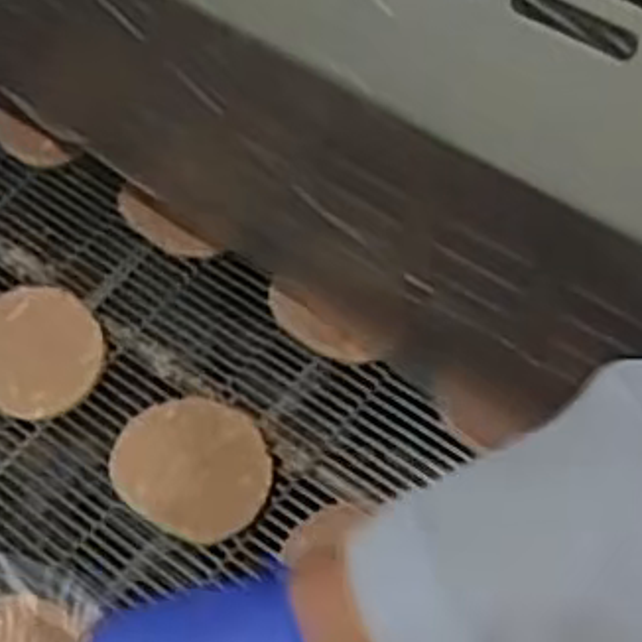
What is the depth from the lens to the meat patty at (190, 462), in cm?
61.3
